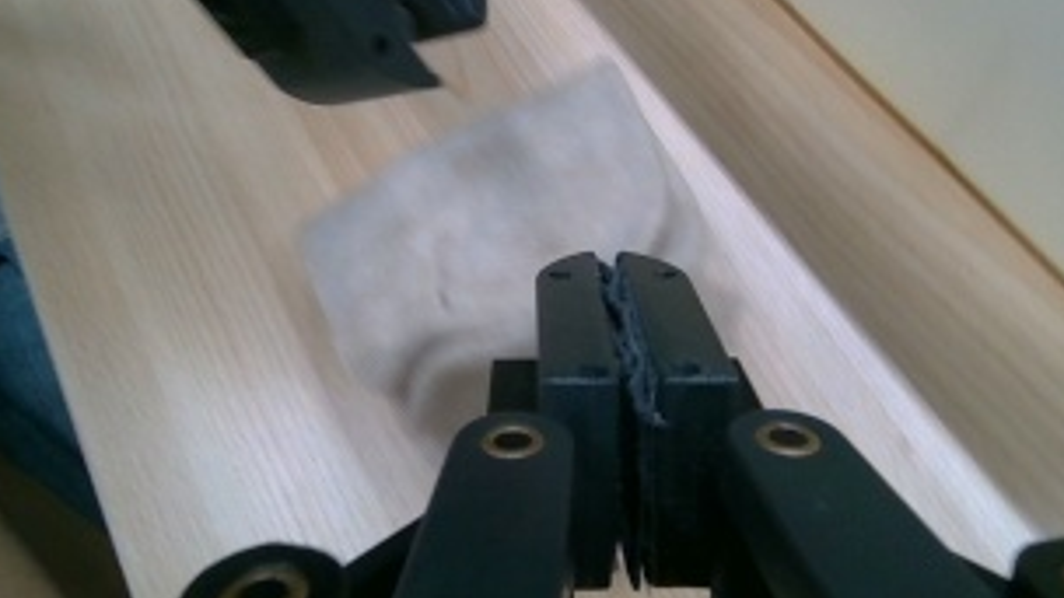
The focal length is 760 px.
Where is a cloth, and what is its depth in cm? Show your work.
Location: (484, 218)
Edges: (344, 355), (654, 144)
Span in the image = √((654 - 344)² + (355 - 144)²) = 375 px
Real span ≈ 9.2 cm
Distance from the camera = focal length × real span / span in the image = 760 × 9.2 / 375 = 18.6 cm
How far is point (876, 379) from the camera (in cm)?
16.8
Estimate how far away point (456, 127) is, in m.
0.205
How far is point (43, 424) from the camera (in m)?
0.241
